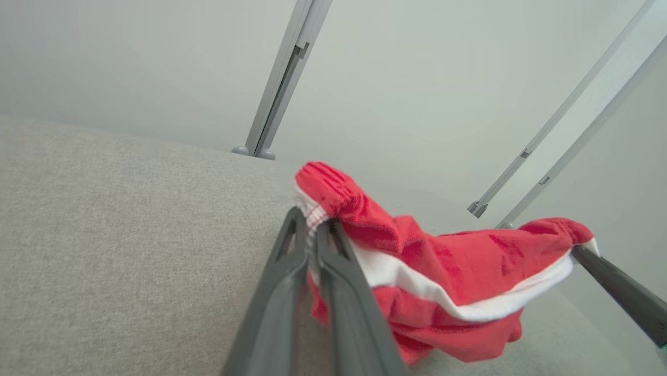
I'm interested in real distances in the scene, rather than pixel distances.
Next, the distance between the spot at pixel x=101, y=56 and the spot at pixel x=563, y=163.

Around 142.7 cm

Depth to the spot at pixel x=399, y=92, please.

Around 80.1 cm

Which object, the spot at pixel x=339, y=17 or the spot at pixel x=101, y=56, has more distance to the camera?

The spot at pixel x=339, y=17

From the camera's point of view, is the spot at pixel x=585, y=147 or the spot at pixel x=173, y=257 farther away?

The spot at pixel x=585, y=147

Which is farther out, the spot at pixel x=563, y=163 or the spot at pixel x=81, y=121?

The spot at pixel x=563, y=163

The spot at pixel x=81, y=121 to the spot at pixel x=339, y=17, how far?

Around 54.4 cm

